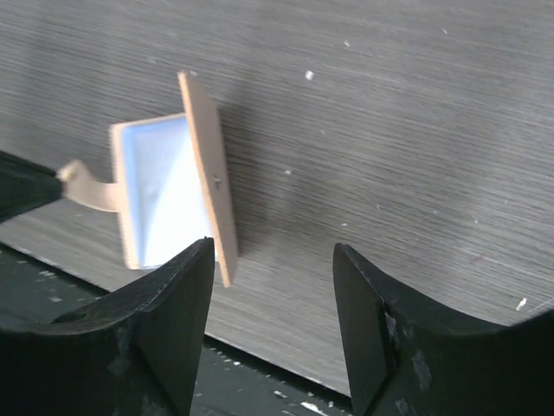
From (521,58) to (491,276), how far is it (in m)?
0.12

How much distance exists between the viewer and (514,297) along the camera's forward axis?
214 millimetres

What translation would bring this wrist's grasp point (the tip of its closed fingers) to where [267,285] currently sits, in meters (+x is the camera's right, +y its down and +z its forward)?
(-0.003, 0.035, 0.103)

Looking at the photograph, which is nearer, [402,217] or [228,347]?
[402,217]

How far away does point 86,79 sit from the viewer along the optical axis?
0.910 feet

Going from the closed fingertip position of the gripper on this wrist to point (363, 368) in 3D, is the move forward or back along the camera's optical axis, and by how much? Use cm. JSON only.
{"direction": "back", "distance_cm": 5.3}

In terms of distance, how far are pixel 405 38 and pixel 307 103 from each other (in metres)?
0.07

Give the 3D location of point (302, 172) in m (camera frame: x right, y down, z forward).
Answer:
(0.016, -0.023, 0.241)

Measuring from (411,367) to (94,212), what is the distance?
0.900 ft

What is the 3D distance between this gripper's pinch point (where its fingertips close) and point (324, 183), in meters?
0.10

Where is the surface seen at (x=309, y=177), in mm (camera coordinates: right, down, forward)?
(21, -20, 240)

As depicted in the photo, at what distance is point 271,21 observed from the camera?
239mm

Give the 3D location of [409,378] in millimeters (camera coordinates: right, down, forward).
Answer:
(23, 29, 64)

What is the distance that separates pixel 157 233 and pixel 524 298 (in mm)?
234

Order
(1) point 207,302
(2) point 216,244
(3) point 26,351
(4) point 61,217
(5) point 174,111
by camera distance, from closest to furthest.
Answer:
(3) point 26,351, (1) point 207,302, (2) point 216,244, (5) point 174,111, (4) point 61,217

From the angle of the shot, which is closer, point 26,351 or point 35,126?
point 26,351

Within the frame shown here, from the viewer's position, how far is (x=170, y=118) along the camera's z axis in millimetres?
264

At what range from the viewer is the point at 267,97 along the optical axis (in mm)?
243

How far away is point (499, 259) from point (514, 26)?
5.14 inches

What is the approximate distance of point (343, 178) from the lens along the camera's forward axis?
0.23 m

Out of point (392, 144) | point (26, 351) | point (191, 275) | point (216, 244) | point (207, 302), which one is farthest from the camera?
point (392, 144)

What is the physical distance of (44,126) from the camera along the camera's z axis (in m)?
0.29

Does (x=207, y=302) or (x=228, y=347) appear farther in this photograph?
(x=228, y=347)

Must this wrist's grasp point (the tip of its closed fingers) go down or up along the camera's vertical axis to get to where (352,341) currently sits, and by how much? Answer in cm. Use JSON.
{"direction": "down", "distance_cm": 2.2}

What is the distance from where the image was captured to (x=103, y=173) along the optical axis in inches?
10.98

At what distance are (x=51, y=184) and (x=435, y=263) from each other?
9.23 inches

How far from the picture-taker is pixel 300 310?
247 millimetres
